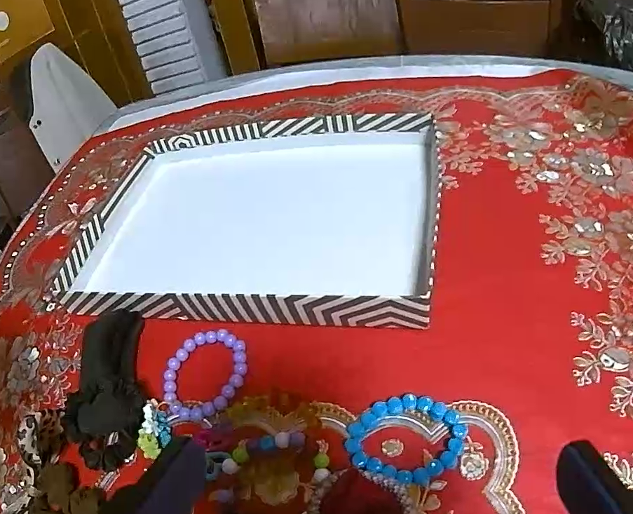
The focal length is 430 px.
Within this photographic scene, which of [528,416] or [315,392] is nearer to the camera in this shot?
[528,416]

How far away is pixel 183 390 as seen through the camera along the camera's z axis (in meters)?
0.28

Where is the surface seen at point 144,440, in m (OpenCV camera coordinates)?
(-0.113, 0.111, 0.240)

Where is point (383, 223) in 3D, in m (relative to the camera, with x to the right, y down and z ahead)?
(0.055, -0.028, 0.351)

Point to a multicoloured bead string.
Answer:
(284,443)

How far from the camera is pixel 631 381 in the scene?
0.702 ft

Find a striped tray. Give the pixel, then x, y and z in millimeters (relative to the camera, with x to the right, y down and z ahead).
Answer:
[256, 310], at (-41, 36, 293)

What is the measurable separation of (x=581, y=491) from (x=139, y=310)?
1.062 ft

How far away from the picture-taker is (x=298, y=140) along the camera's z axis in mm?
448

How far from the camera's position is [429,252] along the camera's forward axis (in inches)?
11.75

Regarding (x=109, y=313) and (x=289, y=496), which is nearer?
(x=289, y=496)

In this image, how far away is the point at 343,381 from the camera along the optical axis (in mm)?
264

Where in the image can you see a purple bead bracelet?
[239, 355]

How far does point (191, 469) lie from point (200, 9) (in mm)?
1337

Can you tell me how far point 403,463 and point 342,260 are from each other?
0.16 meters

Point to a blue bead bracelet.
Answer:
[453, 425]

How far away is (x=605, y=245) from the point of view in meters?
0.29

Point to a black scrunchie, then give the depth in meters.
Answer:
[102, 408], 0.251 meters

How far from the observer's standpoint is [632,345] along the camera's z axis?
0.23 metres

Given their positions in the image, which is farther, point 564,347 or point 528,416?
point 564,347

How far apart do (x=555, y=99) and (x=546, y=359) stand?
38.1cm

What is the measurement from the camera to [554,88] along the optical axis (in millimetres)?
472
